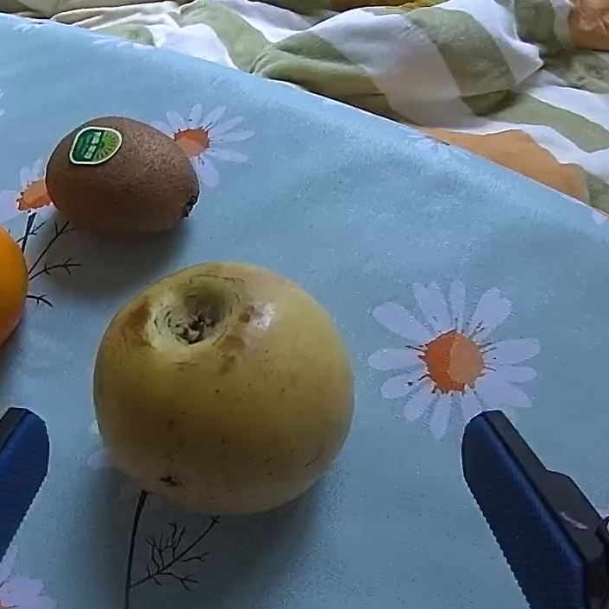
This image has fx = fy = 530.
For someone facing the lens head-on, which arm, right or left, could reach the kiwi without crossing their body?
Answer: right
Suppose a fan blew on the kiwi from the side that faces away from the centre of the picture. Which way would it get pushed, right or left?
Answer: right
